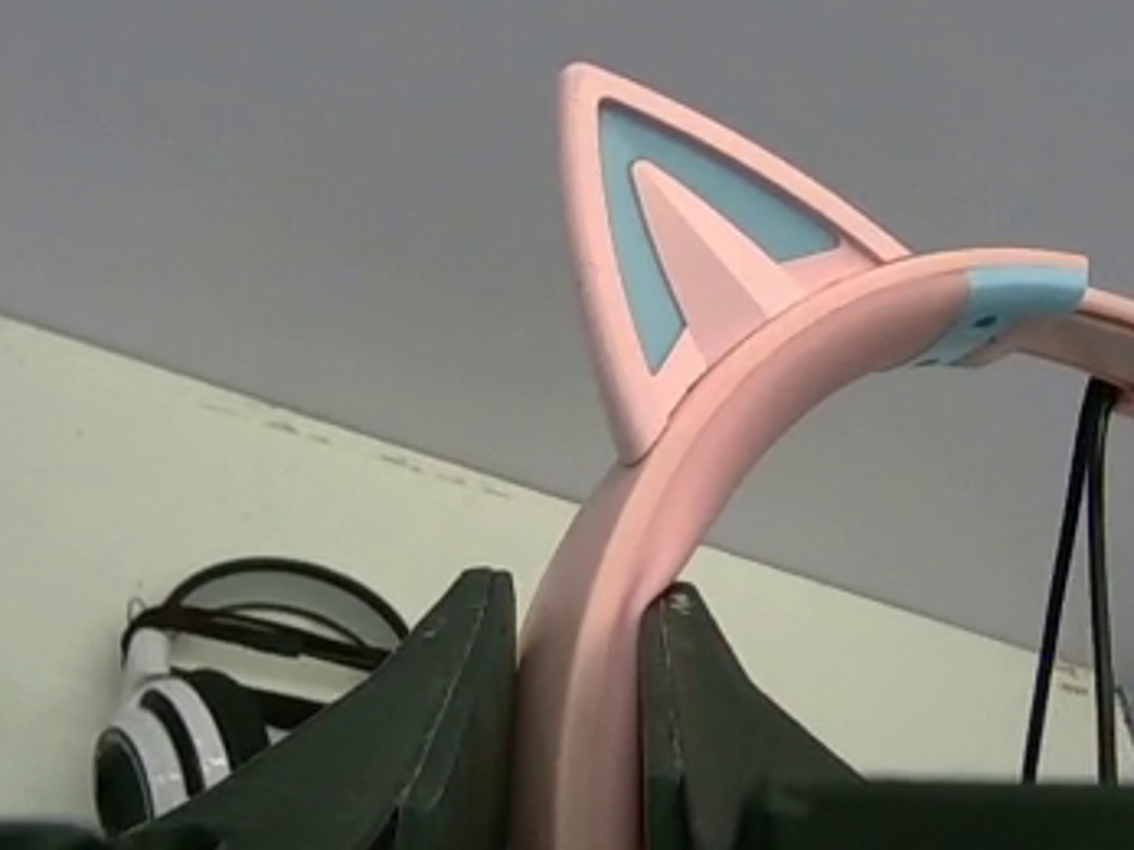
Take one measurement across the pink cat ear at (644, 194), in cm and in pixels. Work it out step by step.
True size: about 3.9 cm
Endpoints: (563, 86), (748, 332)
Size in pixels = sqrt((748 - 563)^2 + (332 - 86)^2) = 308 px
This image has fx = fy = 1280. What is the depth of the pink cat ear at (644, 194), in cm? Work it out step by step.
Depth = focal length * true size / size in pixels = 1280 * 3.9 / 308 = 16.2 cm
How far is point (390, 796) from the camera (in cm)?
8.2
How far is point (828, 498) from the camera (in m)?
0.878
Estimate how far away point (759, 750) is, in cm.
9.0
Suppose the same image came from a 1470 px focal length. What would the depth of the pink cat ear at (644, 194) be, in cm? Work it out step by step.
Depth = focal length * true size / size in pixels = 1470 * 3.9 / 308 = 18.6 cm
